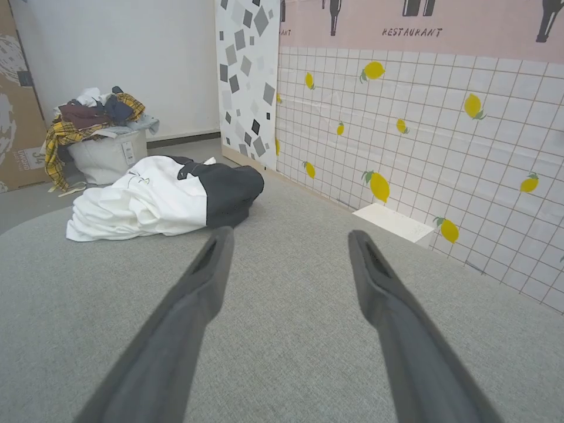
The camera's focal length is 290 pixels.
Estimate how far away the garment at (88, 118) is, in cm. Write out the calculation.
Actual size ≈ 19.9 cm
Endpoints: (60, 111), (104, 123)
Size in pixels = √((104 − 60)² + (123 − 111)²) = 46 px
Distance from the camera = focal length × actual size / size in pixels = 290 × 19.9 / 46 = 125.5 cm
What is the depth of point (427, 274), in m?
0.34
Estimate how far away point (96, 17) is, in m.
1.42
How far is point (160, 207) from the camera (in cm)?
38.1
